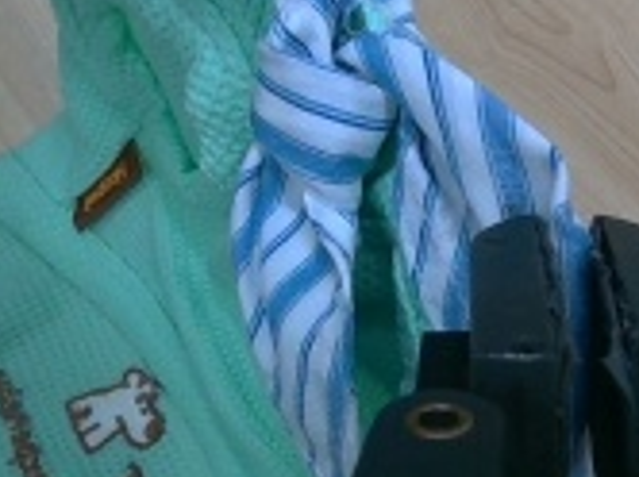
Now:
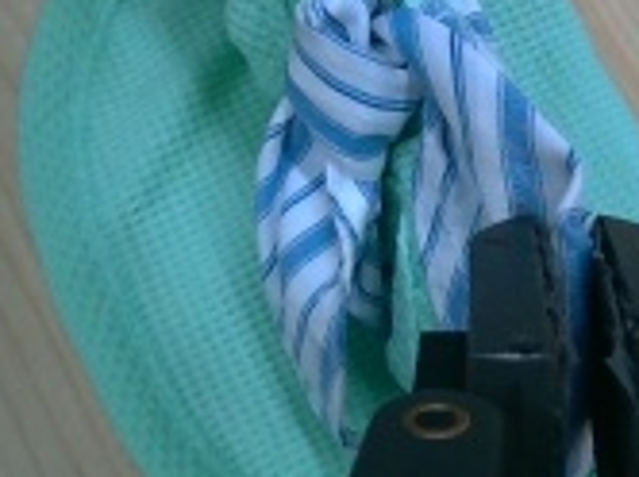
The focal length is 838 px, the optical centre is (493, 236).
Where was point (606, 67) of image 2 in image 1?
hidden
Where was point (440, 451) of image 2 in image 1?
on the gripper
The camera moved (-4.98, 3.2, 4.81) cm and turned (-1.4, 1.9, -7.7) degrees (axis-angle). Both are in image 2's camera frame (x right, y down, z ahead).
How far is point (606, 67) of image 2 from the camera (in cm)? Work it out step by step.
Same point in image 1: hidden, so can't triangulate
Estimated depth ≈ 20.0 cm
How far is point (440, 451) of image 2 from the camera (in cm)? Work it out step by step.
Same point in image 1: it moves with the camera, so can't triangulate
Estimated depth ≈ 6.6 cm
